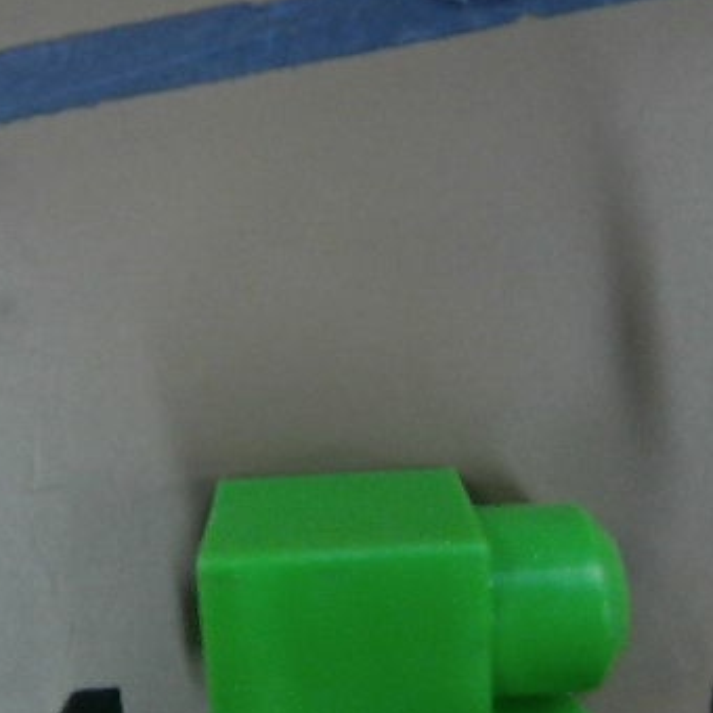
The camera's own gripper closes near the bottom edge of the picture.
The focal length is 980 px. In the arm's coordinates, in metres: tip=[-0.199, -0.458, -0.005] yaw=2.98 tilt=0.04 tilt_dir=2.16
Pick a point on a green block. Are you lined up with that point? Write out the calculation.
Green block: pixel (378, 674)
Where the gripper would land: (411, 707)
Offset right in the image ~ -0.007 m
Offset up in the image ~ 0.020 m
Image right, in the arm's axes = (cos(yaw), sin(yaw)) = (cos(2.98), sin(2.98)) = (-0.987, 0.161)
Image up, in the arm's axes = (-sin(yaw), cos(yaw)) = (-0.161, -0.987)
Move = offset right * image right + offset up * image up = -0.007 * (-0.987, 0.161) + 0.020 * (-0.161, -0.987) = (0.004, -0.021) m
New position = tip + move = (-0.199, -0.458) + (0.004, -0.021) = (-0.195, -0.479) m
Distance to move = sqrt(0.004**2 + (-0.021)**2) = 0.021 m
Lined up (within 0.02 m)? 0.021 >= 0.02, so no
